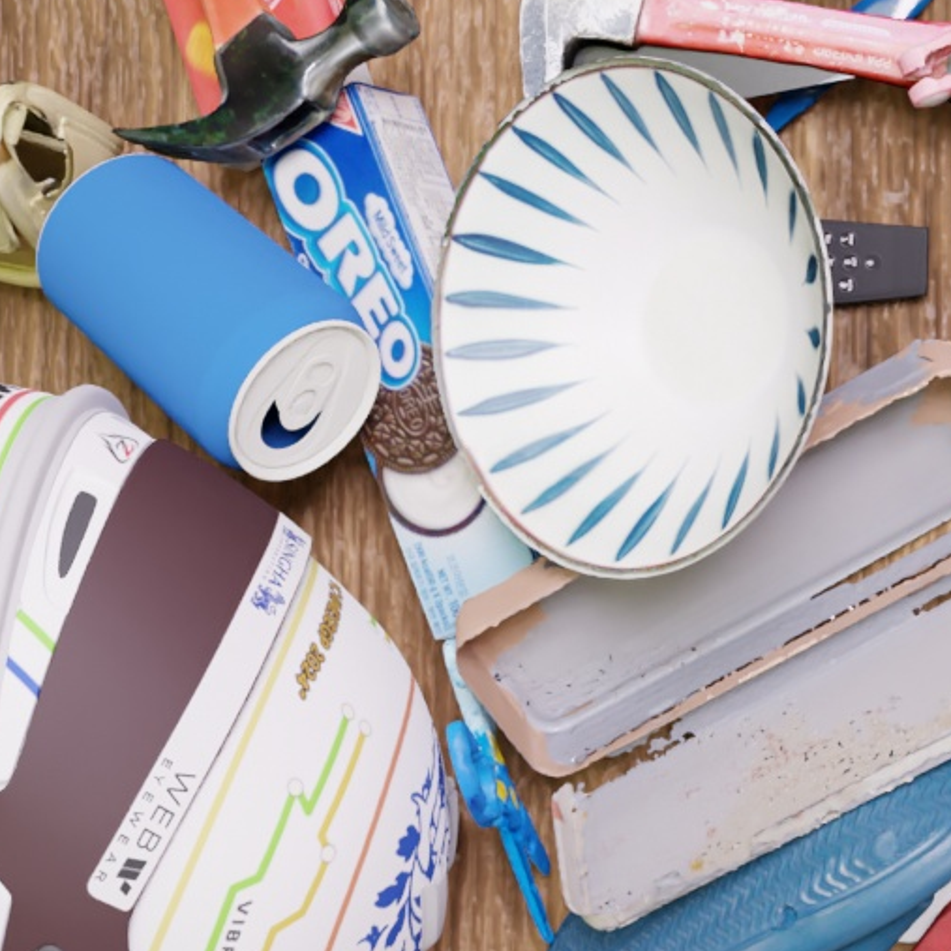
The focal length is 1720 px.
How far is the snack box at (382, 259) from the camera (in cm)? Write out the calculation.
Opposite edges: (339, 97), (512, 575)
Actual size ≈ 20.9 cm
Size in pixels = √((512 − 339)² + (575 − 97)²) = 508 px
Depth = focal length × actual size ÷ size in pixels = 1720 × 20.9 ÷ 508 = 70.8 cm
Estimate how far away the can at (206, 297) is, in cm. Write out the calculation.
Opposite edges: (72, 184), (347, 446)
Actual size ≈ 15.2 cm
Size in pixels = √((347 − 72)² + (446 − 184)²) = 380 px
Depth = focal length × actual size ÷ size in pixels = 1720 × 15.2 ÷ 380 = 68.8 cm
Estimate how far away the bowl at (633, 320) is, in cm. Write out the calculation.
Opposite edges: (633, 60), (633, 577)
Actual size ≈ 18.2 cm
Size in pixels = 577 − 60 = 517 px
Depth = focal length × actual size ÷ size in pixels = 1720 × 18.2 ÷ 517 = 60.5 cm
